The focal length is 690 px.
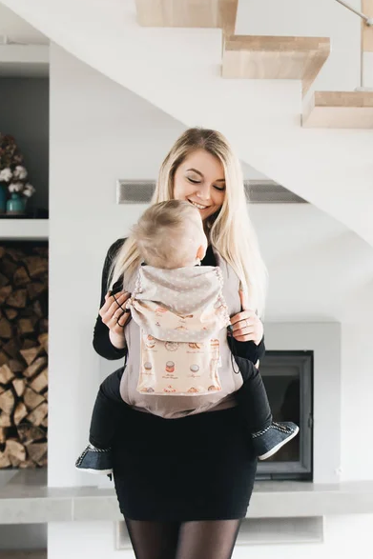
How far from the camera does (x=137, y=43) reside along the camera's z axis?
6.41 ft

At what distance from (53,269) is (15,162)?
2.29 ft

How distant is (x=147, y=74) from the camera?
1.96 m

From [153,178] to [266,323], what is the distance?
0.82 meters

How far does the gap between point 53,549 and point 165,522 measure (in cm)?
171

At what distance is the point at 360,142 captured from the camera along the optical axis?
1.96 meters

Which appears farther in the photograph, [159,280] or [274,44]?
[274,44]

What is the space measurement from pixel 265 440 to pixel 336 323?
1.67 meters

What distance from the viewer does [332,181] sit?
1.96 meters

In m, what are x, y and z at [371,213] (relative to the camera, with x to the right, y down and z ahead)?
(0.53, -0.19, 1.97)

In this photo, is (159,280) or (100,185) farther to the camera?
(100,185)

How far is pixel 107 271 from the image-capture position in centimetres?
171

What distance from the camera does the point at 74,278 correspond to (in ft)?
9.98

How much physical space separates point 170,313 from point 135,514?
0.46 meters

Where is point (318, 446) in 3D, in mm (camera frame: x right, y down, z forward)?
(581, 737, 3039)

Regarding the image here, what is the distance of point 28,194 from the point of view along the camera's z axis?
3.35 meters

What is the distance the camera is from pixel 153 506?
146cm

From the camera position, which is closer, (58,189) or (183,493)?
(183,493)

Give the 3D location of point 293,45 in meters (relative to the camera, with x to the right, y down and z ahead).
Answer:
(0.28, -0.62, 1.82)

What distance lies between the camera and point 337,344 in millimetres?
3053

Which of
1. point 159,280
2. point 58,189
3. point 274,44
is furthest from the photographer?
point 58,189

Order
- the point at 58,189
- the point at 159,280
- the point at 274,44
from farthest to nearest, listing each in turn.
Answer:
1. the point at 58,189
2. the point at 274,44
3. the point at 159,280

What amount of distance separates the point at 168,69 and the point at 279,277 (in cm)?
135
